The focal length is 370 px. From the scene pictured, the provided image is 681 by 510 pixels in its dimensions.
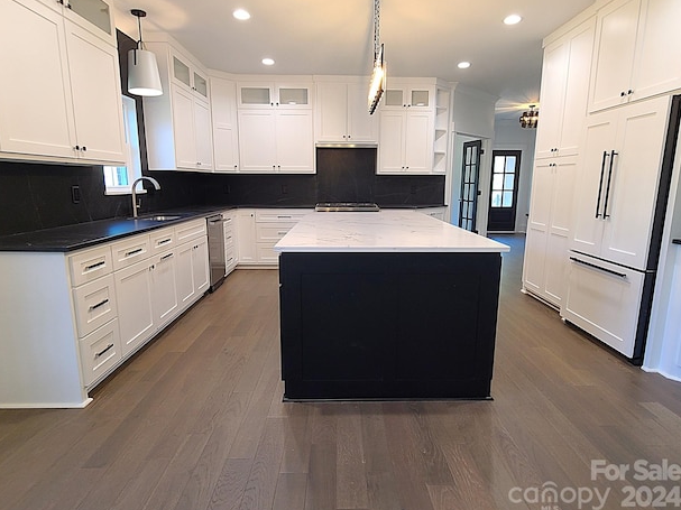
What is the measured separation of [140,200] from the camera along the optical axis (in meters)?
3.85

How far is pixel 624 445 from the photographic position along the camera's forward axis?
5.85ft

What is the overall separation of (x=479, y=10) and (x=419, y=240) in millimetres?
2304

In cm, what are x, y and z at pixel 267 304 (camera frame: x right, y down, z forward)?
(-76, 51, 389)

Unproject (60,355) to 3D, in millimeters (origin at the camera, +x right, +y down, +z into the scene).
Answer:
(-1532, 552, 2066)

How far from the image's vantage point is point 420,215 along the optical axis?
3.69m

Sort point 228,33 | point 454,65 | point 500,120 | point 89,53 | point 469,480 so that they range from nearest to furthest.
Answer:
point 469,480 < point 89,53 < point 228,33 < point 454,65 < point 500,120

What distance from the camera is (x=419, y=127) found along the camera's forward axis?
17.5 feet

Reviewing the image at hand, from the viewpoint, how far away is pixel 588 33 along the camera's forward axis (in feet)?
10.1

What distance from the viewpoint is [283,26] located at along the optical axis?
3.50 meters

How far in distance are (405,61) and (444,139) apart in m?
1.47

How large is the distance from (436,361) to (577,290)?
1.79m

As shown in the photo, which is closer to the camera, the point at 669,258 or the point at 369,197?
the point at 669,258

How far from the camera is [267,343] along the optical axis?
2.95 metres

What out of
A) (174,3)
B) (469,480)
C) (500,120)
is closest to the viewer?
(469,480)

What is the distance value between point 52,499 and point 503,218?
9349mm

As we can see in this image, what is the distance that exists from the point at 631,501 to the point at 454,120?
5120 mm

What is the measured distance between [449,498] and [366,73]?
4923 millimetres

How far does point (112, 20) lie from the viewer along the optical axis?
285 centimetres

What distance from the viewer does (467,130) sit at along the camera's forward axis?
19.3 feet

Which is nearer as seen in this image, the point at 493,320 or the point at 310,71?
the point at 493,320

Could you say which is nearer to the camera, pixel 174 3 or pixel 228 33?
pixel 174 3

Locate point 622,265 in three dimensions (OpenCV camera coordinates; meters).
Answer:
(2.03, 0.07, 2.64)
